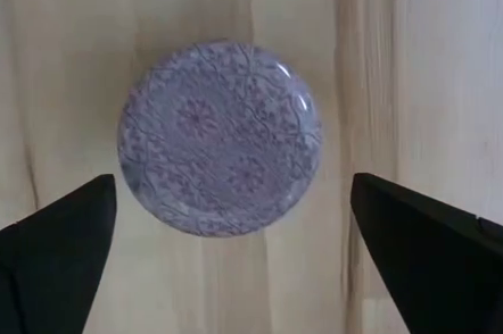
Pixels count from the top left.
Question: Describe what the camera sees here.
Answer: A round, purplish-grey object with a floral pattern sits on a light wooden surface. Two black gripper fingers reach in from the lower left and lower right. Nothing is held between them.

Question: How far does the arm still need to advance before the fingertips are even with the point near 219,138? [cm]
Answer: 0.6 cm

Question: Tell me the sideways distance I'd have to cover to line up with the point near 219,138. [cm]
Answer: 0.8 cm left

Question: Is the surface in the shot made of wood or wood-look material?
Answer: Yes, light wood grain.

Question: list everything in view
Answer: A round patterned object, a light wood surface and two black gripper fingers.

